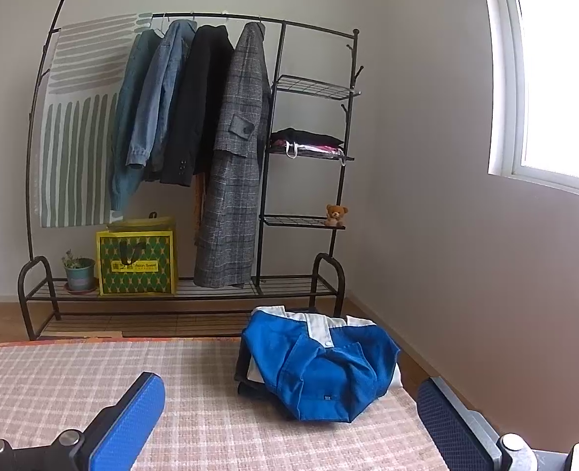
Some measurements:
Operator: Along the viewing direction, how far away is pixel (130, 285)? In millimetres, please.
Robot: Around 1126 millimetres.
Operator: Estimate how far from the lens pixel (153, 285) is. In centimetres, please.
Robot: Depth: 115.9 centimetres.
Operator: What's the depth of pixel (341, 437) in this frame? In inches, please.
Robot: Roughly 18.5 inches from the viewpoint.
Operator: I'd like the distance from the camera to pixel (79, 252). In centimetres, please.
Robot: It's 134.8 centimetres away.
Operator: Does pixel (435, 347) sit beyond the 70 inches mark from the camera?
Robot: No.
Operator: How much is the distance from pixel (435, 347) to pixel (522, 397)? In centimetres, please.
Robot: About 52.5 centimetres, straight-line.
